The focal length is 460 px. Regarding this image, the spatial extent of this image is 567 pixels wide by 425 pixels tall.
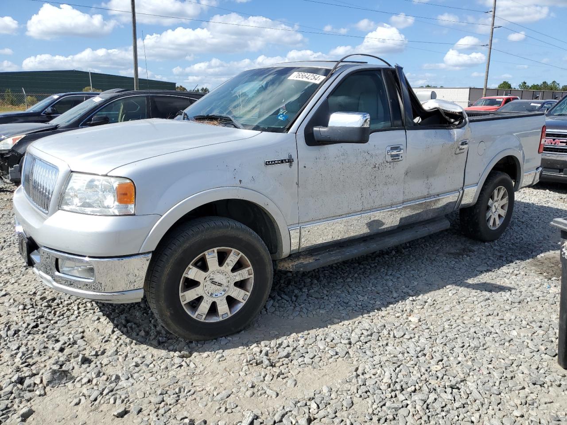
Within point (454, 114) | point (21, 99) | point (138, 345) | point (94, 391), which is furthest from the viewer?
point (21, 99)

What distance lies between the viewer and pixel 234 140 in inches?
132

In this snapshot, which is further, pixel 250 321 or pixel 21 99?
pixel 21 99

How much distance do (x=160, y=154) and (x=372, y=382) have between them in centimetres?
198

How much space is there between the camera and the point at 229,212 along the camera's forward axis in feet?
12.1

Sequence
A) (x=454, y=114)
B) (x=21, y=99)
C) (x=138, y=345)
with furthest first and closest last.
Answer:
(x=21, y=99) > (x=454, y=114) > (x=138, y=345)

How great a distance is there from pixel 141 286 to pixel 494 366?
93.7 inches

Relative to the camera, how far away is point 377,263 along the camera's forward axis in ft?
16.3

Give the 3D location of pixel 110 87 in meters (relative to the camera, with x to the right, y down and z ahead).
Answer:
(-13.92, -10.03, 37.31)

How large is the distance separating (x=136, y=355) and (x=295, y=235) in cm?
143

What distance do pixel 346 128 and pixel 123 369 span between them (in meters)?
2.25

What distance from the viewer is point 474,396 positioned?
2770 mm

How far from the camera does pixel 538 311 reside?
391 cm

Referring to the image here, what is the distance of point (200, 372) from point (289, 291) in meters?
1.39

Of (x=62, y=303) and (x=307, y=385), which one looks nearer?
(x=307, y=385)

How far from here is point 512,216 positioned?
6934 mm

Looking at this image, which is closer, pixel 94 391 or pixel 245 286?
pixel 94 391

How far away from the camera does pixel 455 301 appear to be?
4.07m

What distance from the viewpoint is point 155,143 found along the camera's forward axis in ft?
10.5

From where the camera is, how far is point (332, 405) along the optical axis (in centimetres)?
267

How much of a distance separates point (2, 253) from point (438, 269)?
4.64 metres

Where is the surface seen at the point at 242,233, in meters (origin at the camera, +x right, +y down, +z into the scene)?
(-0.28, 0.15, 3.25)

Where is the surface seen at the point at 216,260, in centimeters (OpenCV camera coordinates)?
(-46, 33, 320)
